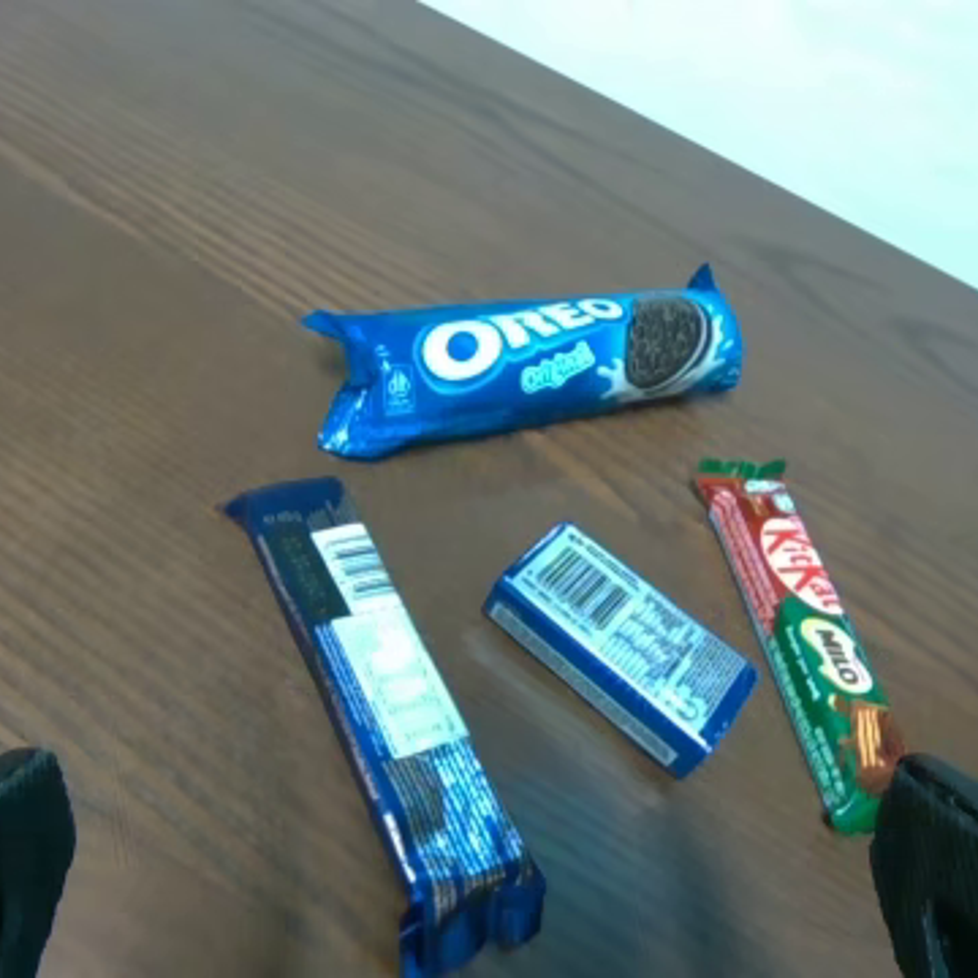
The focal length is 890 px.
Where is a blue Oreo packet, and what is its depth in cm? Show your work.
Pixel: (487, 368)
Edges: (520, 299), (534, 426)
Span in the image = sqrt((534 - 520)**2 + (426 - 299)**2) = 128 px
True span ~ 4.6 cm
Depth = focal length * true span / span in the image = 890 * 4.6 / 128 = 32.0 cm
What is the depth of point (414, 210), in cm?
41.9
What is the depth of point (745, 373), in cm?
41.1
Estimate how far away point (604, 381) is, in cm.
32.9
